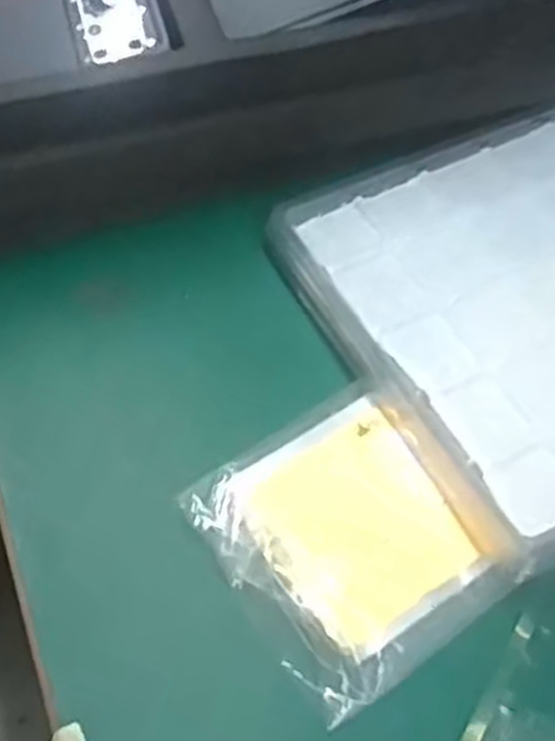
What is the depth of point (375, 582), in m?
0.394
